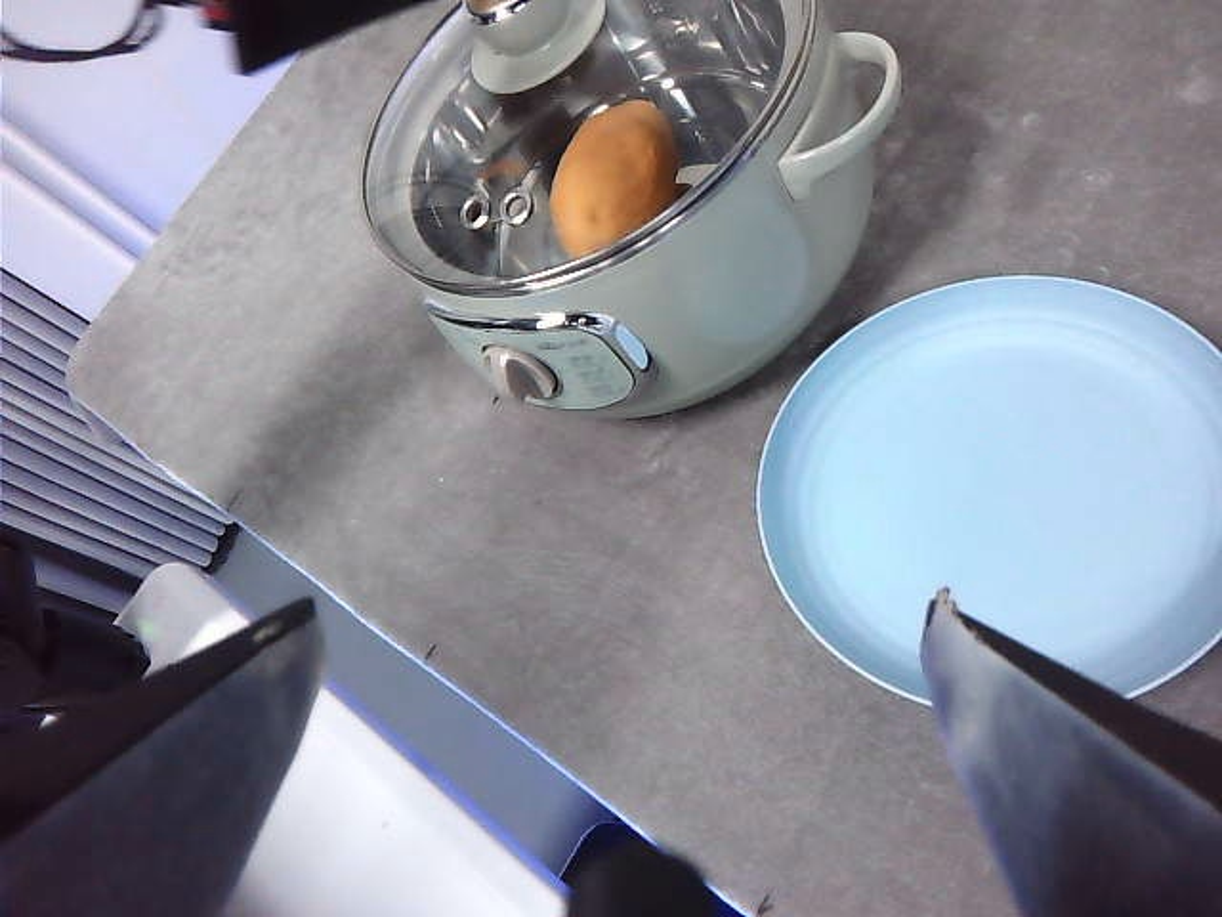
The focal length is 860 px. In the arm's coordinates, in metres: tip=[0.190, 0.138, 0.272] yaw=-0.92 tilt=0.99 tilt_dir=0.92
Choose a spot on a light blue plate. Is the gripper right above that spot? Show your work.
Light blue plate: pixel (1003, 440)
Going straight down, the gripper lands at: (873, 853)
Error right in the picture ≈ 0.084 m
Error up in the picture ≈ 0.163 m
Picture right, in the arm's axes = (cos(yaw), sin(yaw)) = (cos(-0.92), sin(-0.92)) = (0.606, -0.796)
Picture up, in the arm's axes = (-sin(yaw), cos(yaw)) = (0.796, 0.606)
Move = error right × picture right + error up × picture up = 0.084 × (0.606, -0.796) + 0.163 × (0.796, 0.606) = (0.181, 0.032) m
Goal = tip + move = (0.190, 0.138) + (0.181, 0.032) = (0.371, 0.170) m
Length of the move = √(0.181² + 0.032²) = 0.184 m
Lined up (within 0.02 m)? 0.184 ≥ 0.02, so no
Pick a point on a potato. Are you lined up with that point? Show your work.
Potato: pixel (613, 182)
Going straight down, the gripper lands at: (873, 853)
Error right in the picture ≈ -0.067 m
Error up in the picture ≈ 0.292 m
Picture right, in the arm's axes = (cos(yaw), sin(yaw)) = (cos(-0.92), sin(-0.92)) = (0.606, -0.796)
Picture up, in the arm's axes = (-sin(yaw), cos(yaw)) = (0.796, 0.606)
Move = error right × picture right + error up × picture up = -0.067 × (0.606, -0.796) + 0.292 × (0.796, 0.606) = (0.192, 0.230) m
Goal = tip + move = (0.190, 0.138) + (0.192, 0.230) = (0.382, 0.368) m
Length of the move = √(0.192² + 0.230²) = 0.300 m
Lined up (within 0.02 m)? 0.300 ≥ 0.02, so no
